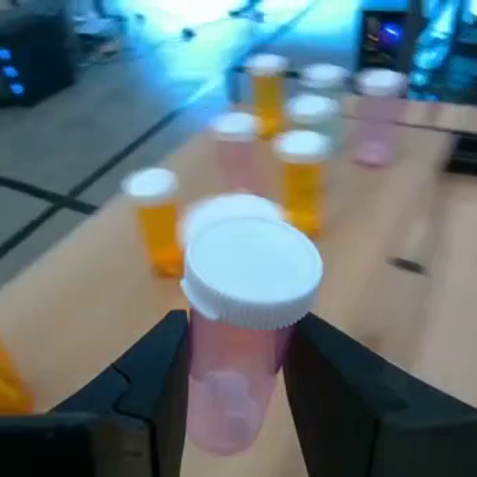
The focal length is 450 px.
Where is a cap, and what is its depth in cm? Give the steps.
Location: (237, 205)
Edge pixels: (179, 226), (271, 201)
Size in the image = sqrt((271 - 179)^2 + (226 - 201)^2) = 95 px
Actual size ≈ 4.2 cm
Distance = focal length * actual size / size in the image = 450 * 4.2 / 95 = 19.9 cm
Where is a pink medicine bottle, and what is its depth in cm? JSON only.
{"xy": [252, 261], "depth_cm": 9.1}
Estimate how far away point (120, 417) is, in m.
0.06
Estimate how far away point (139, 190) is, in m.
0.23
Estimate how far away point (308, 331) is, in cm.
9.0
